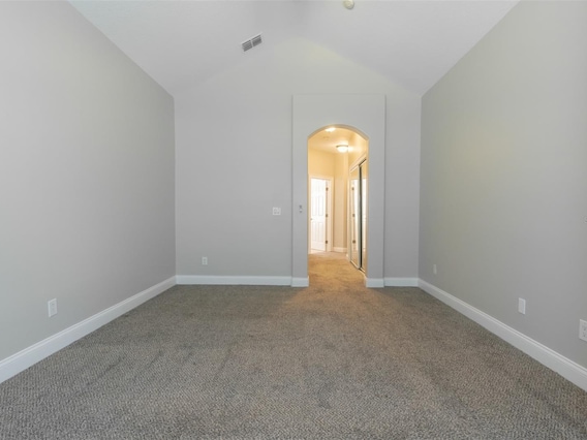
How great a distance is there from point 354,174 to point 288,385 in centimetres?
485

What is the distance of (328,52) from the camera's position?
379 centimetres

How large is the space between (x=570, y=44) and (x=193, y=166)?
3787mm

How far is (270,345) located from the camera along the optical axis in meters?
2.11

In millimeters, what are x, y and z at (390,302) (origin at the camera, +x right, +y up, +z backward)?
(1101, -939, -3195)

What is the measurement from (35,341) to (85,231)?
2.73 ft

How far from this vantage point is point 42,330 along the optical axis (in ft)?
6.26

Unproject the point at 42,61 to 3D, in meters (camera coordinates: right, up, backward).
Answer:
(-1.73, 1.09, -1.90)

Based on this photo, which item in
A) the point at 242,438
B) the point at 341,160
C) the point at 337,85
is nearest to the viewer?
the point at 242,438

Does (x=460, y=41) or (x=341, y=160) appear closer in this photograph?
(x=460, y=41)

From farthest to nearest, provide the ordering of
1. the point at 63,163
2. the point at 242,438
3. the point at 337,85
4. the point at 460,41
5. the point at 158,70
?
the point at 337,85 → the point at 158,70 → the point at 460,41 → the point at 63,163 → the point at 242,438

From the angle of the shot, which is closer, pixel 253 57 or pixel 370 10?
pixel 370 10

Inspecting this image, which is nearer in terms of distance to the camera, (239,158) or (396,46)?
(396,46)

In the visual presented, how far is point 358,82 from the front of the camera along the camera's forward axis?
150 inches

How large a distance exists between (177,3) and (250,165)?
6.21 ft

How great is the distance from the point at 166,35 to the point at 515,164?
132 inches

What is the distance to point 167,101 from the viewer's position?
370 cm

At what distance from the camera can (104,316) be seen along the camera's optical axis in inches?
97.9

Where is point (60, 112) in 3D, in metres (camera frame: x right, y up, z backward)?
(-1.72, 0.80, -2.04)

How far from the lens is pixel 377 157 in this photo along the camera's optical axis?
12.4 feet

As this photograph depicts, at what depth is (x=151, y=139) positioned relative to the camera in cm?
329

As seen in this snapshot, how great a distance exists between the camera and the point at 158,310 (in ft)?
9.46

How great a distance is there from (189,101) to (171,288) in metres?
2.58
